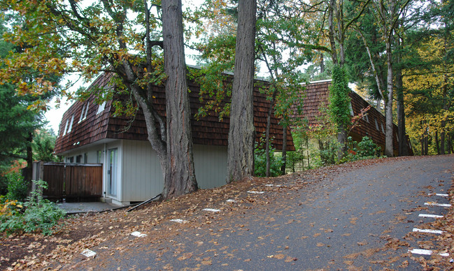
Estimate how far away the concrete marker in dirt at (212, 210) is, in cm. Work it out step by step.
Edge pixels: (203, 209), (220, 211)
Physical span parallel to the image plane ≈ 34.8 cm
Span in the image = √((220 - 203)² + (211 - 209)²) = 17 px
Focal length ≈ 320 px
Depth = focal length · physical span / span in the image = 320 · 34.8 / 17 = 655.1 cm
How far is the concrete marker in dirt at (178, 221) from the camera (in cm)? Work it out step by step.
Edge pixels: (171, 219), (186, 222)
Physical span parallel to the image plane ≈ 28.9 cm
Span in the image = √((186 - 171)² + (222 - 219)²) = 15 px
Depth = focal length · physical span / span in the image = 320 · 28.9 / 15 = 616.5 cm
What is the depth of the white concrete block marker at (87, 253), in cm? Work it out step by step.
Edge pixels: (82, 251), (94, 256)
Physical span parallel to the image plane ≈ 19.6 cm
Span in the image = √((94 - 82)² + (256 - 251)²) = 13 px
Depth = focal length · physical span / span in the image = 320 · 19.6 / 13 = 482.5 cm
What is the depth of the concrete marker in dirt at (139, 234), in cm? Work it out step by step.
Edge pixels: (131, 232), (146, 236)
Physical span parallel to the image plane ≈ 25.5 cm
Span in the image = √((146 - 131)² + (236 - 232)²) = 16 px
Depth = focal length · physical span / span in the image = 320 · 25.5 / 16 = 510.0 cm
